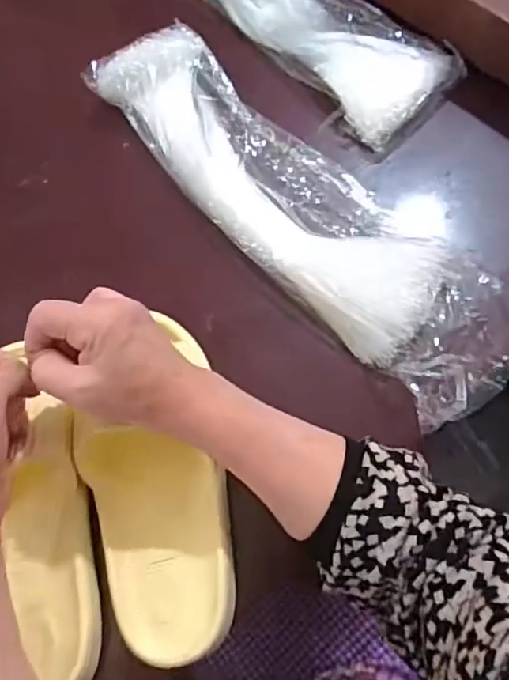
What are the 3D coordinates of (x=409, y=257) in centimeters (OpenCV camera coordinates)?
(12.6, -6.8, 46.4)

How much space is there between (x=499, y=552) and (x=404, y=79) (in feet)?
1.443

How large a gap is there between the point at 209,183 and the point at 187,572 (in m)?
0.325

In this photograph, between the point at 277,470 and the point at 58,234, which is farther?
the point at 58,234

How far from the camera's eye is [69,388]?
352 mm

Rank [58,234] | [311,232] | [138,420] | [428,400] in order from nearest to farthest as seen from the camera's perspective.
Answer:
1. [138,420]
2. [428,400]
3. [311,232]
4. [58,234]

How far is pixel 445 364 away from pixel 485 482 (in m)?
0.867

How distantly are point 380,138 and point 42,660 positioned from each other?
1.658 feet

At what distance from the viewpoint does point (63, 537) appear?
0.419 m

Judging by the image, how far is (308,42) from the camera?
0.592 metres

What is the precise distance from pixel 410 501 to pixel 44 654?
0.256 m

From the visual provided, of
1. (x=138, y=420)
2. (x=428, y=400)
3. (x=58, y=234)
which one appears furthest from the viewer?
(x=58, y=234)

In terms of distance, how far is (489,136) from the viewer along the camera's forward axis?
1.839 ft

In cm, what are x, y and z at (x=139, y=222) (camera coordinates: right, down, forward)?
(-11.4, -11.7, 56.5)

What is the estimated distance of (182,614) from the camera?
396mm

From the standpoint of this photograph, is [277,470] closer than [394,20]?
Yes

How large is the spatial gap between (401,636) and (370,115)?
444 mm

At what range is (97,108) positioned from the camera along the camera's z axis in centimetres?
59.8

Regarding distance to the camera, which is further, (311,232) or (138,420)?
(311,232)

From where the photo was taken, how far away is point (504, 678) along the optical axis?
26.9cm

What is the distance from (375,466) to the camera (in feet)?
1.205

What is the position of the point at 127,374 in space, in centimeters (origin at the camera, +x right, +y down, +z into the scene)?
(-7.7, 2.0, 35.2)

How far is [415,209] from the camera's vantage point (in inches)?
20.62
